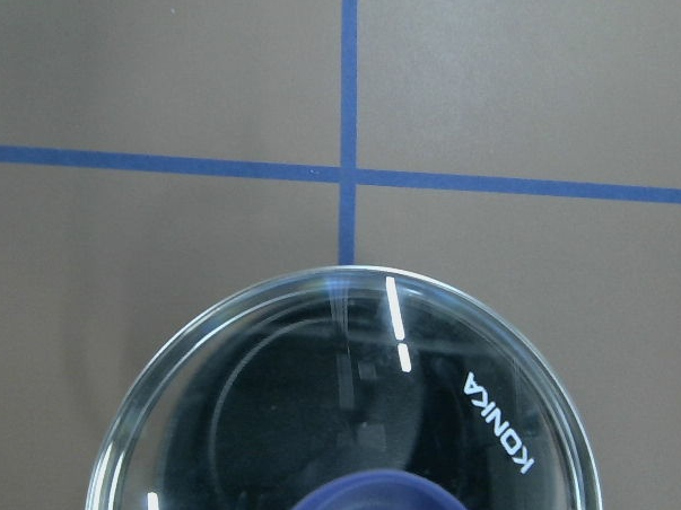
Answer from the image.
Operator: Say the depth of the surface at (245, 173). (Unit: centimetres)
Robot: 31.9 cm.
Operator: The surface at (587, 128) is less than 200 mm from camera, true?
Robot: No.
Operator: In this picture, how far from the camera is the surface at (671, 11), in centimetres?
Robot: 36.4 cm.
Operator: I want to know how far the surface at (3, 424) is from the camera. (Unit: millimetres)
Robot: 288 mm.
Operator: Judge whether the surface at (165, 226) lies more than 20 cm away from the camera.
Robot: Yes.
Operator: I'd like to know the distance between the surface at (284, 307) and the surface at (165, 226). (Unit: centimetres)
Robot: 12.7 cm.
